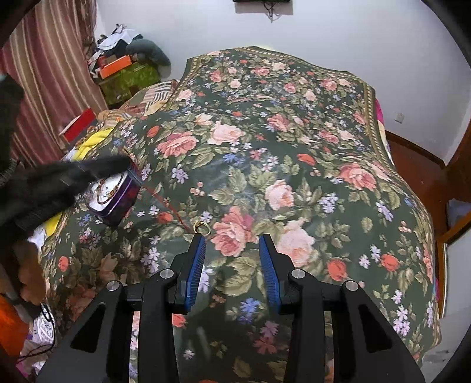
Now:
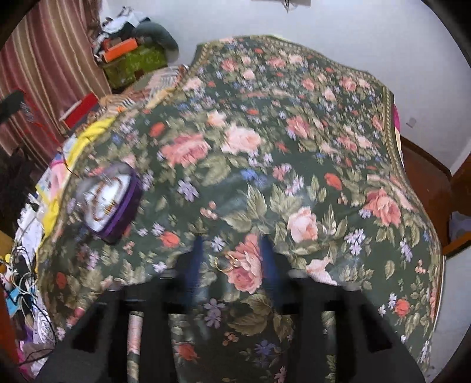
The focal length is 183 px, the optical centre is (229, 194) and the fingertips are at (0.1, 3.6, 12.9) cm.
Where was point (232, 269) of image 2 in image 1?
[218, 237]
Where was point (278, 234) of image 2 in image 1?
[258, 204]
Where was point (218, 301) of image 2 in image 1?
[206, 267]
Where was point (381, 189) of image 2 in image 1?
[354, 163]
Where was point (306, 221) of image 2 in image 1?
[281, 191]
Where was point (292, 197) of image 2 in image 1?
[268, 173]
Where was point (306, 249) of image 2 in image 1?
[284, 215]
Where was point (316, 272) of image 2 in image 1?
[293, 231]
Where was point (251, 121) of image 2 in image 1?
[234, 119]
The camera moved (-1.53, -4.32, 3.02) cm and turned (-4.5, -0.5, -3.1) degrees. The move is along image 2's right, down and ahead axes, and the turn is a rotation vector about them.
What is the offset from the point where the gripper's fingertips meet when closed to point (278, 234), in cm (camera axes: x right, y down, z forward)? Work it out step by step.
In image 1: (258, 204)
Lens distortion: small
Corrected for the turn = (258, 204) rotated by (4.5, 0.5, 3.1) degrees = (259, 191)
Disparity in y = 191 - 234 = -43 px
Pixels from centre = 191 - 194 = -3 px
Depth = (focal length · move down - pixels from centre · move ahead) / disparity = (183 · (-4.32) - (-3) · 3.02) / (-43) = (-790.56 - (-9.06)) / (-43) = -781.5 / (-43) = 18.2 cm
Right of the camera ≈ 5.1 cm
Down from the camera ≈ 4.1 cm
From the fingertips = (right, down, depth) - fingertips = (5.1, 4.1, 18.2) - (0.1, 3.6, 12.9) = (5.0, 0.5, 5.3) cm
Between the fingers? no
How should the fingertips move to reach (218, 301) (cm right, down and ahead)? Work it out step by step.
In image 1: (206, 267)
Lens distortion: too large to triangulate
Estimated depth ≈ 15.4 cm
Right of the camera ≈ -1.0 cm
Down from the camera ≈ 10.3 cm
From the fingertips = (right, down, depth) - fingertips = (-1.0, 10.3, 15.4) - (0.1, 3.6, 12.9) = (-1.1, 6.7, 2.5) cm
Between the fingers? no
